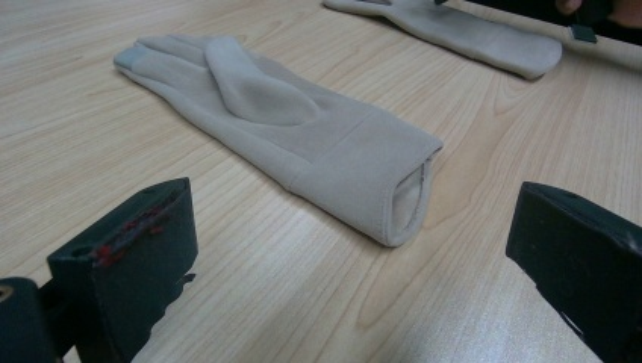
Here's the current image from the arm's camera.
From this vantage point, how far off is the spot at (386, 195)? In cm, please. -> ~16 centimeters
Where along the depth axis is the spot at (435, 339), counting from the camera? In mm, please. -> ~121 millimeters
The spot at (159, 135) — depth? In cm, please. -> ~19 centimeters
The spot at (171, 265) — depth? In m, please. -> ~0.08 meters
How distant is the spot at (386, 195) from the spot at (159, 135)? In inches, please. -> ~5 inches
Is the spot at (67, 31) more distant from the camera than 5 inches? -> yes
